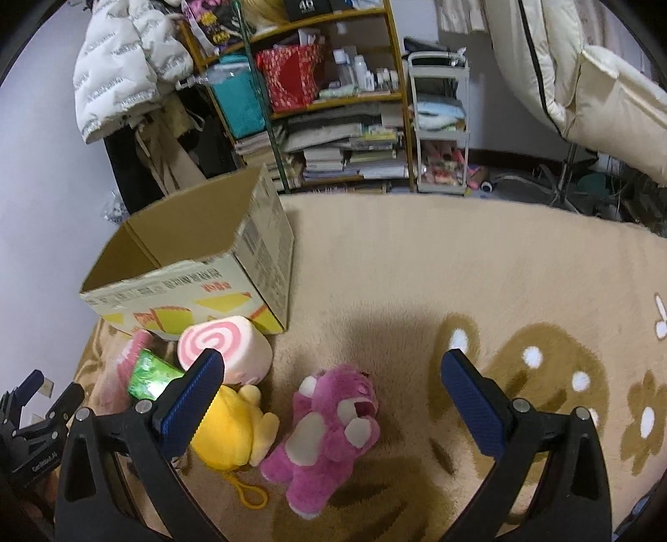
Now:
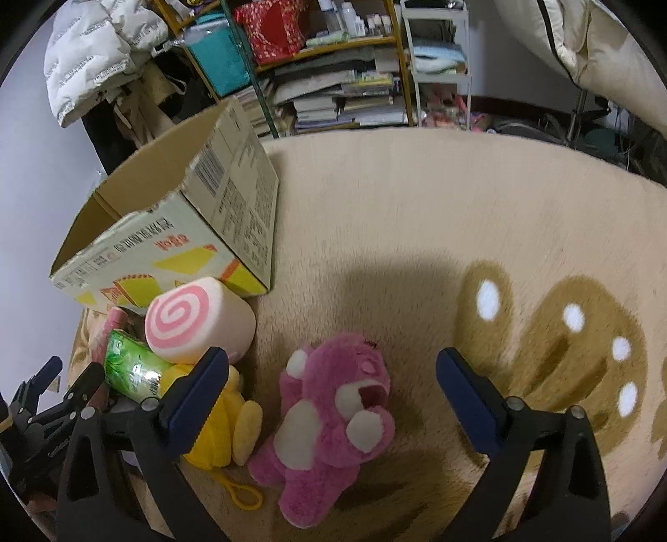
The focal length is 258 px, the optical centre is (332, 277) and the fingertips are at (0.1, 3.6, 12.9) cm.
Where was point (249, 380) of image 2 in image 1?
[265, 399]
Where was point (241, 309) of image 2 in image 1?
[264, 344]
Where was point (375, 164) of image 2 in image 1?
[375, 228]
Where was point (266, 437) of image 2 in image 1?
[278, 443]
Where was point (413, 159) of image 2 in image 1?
[407, 225]
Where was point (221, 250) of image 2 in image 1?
[255, 297]
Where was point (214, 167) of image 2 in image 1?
[253, 232]
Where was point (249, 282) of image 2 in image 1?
[270, 322]
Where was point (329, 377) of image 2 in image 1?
[333, 394]
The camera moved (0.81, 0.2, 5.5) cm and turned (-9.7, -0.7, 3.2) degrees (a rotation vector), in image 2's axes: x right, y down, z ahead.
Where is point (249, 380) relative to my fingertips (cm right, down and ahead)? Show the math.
Match in image 1: (265, 399)
Lens distortion: noticeable, but triangulation still works here
Without the rotation = (265, 399) rotated by (9.7, 0.7, -3.2) degrees = (278, 352)
Parallax in x = 278 - 249 = 29 px
Pixels from centre = 278 - 332 = -54 px
Depth = (focal length · move right - pixels from centre · move ahead) / parallax = (258 · 0.81 - (-54) · 5.5) / 29 = (208.98 - (-297)) / 29 = 505.98 / 29 = 17.4 cm
Right of the camera ≈ -6.2 cm
Down from the camera ≈ 7.7 cm
Offset = (right, down, depth) - fingertips = (-6.2, 7.7, 17.4) - (0.1, 3.6, 12.9) = (-6.3, 4.1, 4.5) cm
Would closing now pinch that exact spot? no
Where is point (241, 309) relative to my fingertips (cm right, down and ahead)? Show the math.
Match in image 1: (264, 344)
Lens distortion: small
Without the rotation = (264, 344) rotated by (9.7, 0.7, -3.2) degrees = (272, 302)
Parallax in x = 272 - 241 = 31 px
Pixels from centre = 272 - 332 = -60 px
Depth = (focal length · move right - pixels from centre · move ahead) / parallax = (258 · 0.81 - (-60) · 5.5) / 31 = (208.98 - (-330)) / 31 = 538.98 / 31 = 17.4 cm
Right of the camera ≈ -6.5 cm
Down from the camera ≈ 2.3 cm
Offset = (right, down, depth) - fingertips = (-6.5, 2.3, 17.4) - (0.1, 3.6, 12.9) = (-6.6, -1.3, 4.5) cm
Would closing now pinch that exact spot? no
